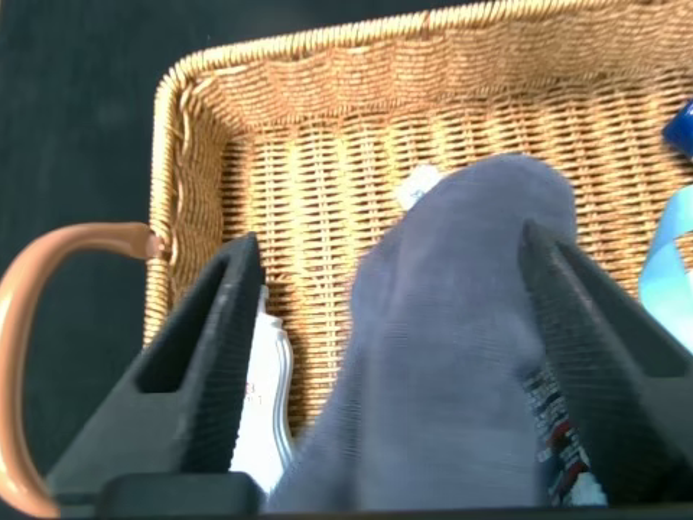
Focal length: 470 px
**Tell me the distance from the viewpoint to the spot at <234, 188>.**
278mm.

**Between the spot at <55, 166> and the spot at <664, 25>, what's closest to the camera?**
The spot at <664, 25>.

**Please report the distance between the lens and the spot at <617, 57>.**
242mm.

